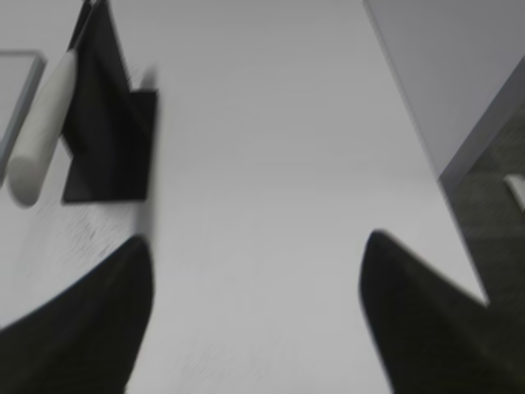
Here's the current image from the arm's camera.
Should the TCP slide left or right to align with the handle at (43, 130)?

My answer: left.

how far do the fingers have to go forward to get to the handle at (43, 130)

Still 14.7 cm.

